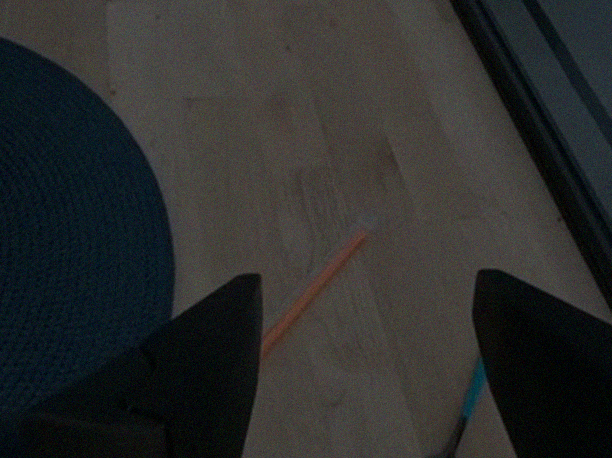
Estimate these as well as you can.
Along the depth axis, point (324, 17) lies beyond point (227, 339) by 0.403 m.
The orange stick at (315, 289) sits 0.348 m from the camera.
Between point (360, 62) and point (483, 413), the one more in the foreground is point (483, 413).
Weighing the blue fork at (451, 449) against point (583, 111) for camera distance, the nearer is the blue fork at (451, 449).
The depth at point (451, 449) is 0.314 m.
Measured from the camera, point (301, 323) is 0.335 m away.
